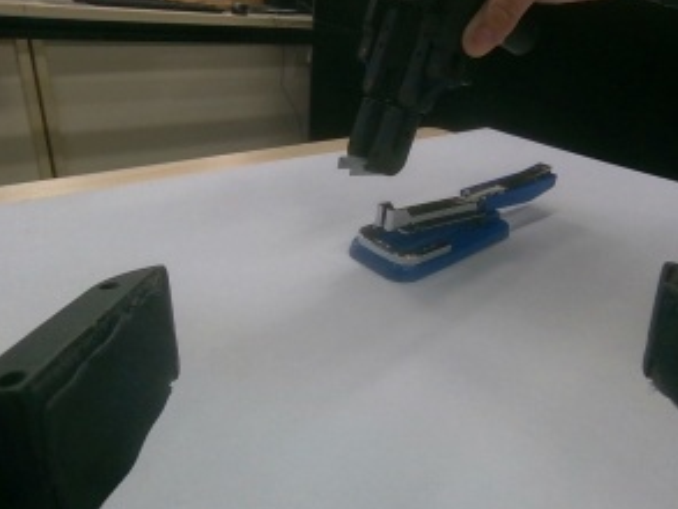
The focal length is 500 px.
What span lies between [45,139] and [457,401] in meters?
1.317

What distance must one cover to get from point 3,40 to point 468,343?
4.174ft

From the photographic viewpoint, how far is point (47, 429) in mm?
60

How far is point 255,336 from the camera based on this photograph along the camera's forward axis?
0.260 metres

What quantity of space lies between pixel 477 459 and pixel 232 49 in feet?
4.698

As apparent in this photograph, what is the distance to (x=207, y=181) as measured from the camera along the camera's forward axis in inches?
17.39

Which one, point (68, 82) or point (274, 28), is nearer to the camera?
point (68, 82)

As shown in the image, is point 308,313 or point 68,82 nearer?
point 308,313

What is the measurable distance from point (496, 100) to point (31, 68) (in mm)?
1036

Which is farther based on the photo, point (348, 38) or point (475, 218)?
point (348, 38)

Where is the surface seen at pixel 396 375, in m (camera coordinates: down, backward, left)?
(0.059, -0.242, -0.028)

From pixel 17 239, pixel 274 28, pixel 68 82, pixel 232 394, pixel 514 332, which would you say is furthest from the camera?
pixel 274 28

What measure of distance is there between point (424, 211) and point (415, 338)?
11.0 cm

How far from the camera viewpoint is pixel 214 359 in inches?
9.54

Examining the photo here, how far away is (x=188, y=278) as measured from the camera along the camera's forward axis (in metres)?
0.303

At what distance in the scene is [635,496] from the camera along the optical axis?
0.625 ft

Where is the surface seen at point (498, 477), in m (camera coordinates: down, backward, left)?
(0.087, -0.194, -0.063)

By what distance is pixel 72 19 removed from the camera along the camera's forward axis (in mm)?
1111

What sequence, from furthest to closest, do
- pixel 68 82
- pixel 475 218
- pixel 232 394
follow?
pixel 68 82, pixel 475 218, pixel 232 394

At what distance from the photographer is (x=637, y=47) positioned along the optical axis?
79.6cm

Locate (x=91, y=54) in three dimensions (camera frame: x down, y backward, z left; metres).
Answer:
(-0.481, -1.222, 0.593)

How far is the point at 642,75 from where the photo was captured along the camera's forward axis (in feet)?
2.627

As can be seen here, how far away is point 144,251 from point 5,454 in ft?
0.923
